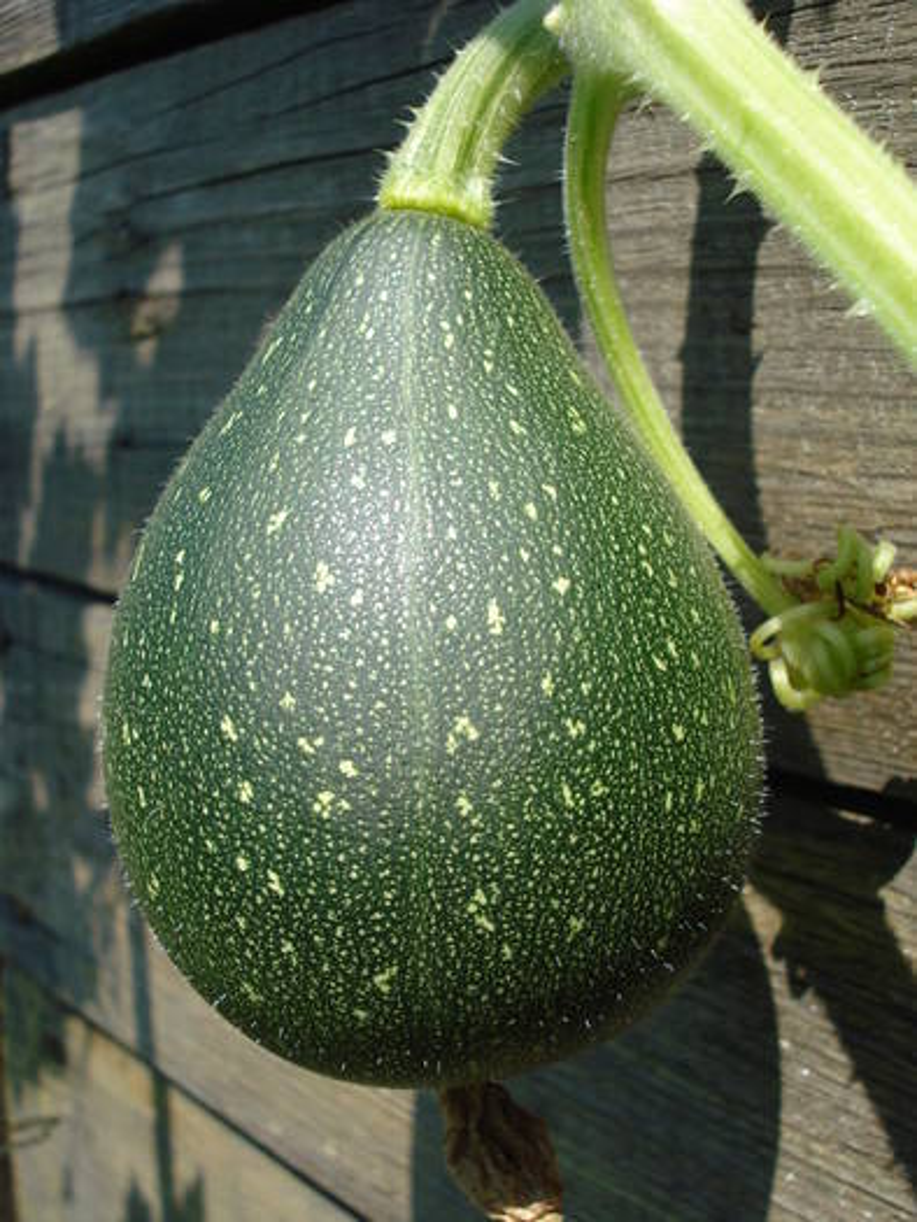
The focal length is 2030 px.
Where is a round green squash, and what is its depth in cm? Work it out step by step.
Pixel: (424, 687)
Opposite edges: (396, 212), (452, 1078)
Size in pixels = sqrt((452 - 396)**2 + (1078 - 212)**2) = 868 px
Physical size ~ 10.9 cm
Distance from the camera = focal length * physical size / size in pixels = 2030 * 10.9 / 868 = 25.5 cm
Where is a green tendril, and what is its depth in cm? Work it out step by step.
Pixel: (834, 622)
Opposite edges: (783, 704), (887, 543)
Size in pixels = sqrt((887 - 783)**2 + (704 - 543)**2) = 192 px
Physical size ~ 2.5 cm
Distance from the camera = focal length * physical size / size in pixels = 2030 * 2.5 / 192 = 26.4 cm
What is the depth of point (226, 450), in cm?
26.4
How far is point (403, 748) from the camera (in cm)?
24.7
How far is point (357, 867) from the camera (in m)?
0.25
